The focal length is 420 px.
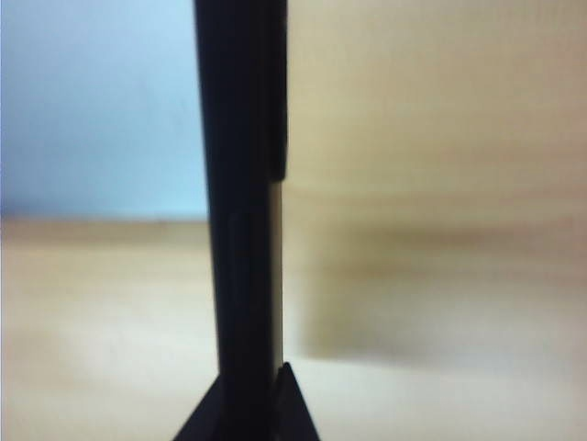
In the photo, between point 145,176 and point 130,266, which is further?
point 130,266

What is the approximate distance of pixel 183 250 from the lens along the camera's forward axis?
0.730 ft

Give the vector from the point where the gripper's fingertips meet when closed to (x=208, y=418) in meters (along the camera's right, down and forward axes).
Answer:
(-0.008, 0.001, -0.016)

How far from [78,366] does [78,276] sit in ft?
0.17

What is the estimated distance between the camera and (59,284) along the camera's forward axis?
239 mm

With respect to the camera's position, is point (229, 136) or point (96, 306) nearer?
point (229, 136)

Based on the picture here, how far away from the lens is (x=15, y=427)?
9.68 inches

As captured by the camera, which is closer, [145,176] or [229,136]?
[229,136]

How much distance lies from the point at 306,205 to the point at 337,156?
29mm

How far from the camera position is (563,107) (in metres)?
0.18

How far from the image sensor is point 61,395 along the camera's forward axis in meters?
0.24

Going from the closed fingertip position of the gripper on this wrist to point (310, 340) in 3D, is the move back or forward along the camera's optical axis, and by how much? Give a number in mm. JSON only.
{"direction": "forward", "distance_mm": 112}

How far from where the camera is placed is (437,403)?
195mm

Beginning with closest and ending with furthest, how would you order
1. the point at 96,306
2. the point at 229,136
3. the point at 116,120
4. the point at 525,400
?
the point at 229,136, the point at 525,400, the point at 116,120, the point at 96,306

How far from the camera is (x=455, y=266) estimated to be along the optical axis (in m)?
0.19

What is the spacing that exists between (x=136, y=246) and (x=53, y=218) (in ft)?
0.18

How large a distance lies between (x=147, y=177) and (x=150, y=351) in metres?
0.09

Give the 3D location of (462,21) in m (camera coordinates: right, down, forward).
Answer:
(0.076, -0.091, 0.194)

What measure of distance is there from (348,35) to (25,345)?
9.80 inches

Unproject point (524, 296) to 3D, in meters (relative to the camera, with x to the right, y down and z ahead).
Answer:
(0.100, 0.034, 0.187)

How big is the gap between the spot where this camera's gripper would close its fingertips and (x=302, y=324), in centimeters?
11.4

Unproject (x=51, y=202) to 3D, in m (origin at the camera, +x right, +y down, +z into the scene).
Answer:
(-0.129, -0.009, 0.218)

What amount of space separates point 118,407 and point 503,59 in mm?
263

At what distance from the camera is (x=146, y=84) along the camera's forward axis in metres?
0.21

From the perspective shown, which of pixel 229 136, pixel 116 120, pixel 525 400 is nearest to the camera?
pixel 229 136

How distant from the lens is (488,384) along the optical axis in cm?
19.0

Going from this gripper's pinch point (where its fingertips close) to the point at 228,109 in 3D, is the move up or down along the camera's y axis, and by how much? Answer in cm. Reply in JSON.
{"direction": "up", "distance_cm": 5.3}
